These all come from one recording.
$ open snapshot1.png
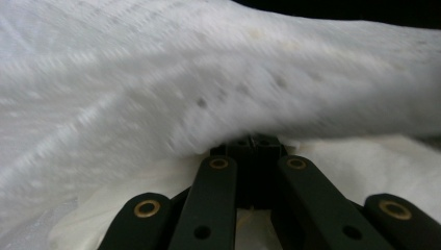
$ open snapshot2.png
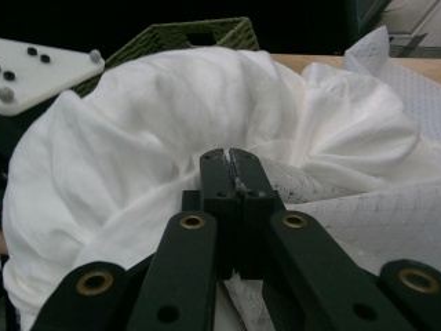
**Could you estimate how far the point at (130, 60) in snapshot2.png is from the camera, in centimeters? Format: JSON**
{"estimate_cm": 55.4}

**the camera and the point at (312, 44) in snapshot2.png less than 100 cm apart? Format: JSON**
{"estimate": false}

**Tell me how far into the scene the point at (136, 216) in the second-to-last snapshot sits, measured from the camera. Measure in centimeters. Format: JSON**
{"estimate_cm": 5.7}

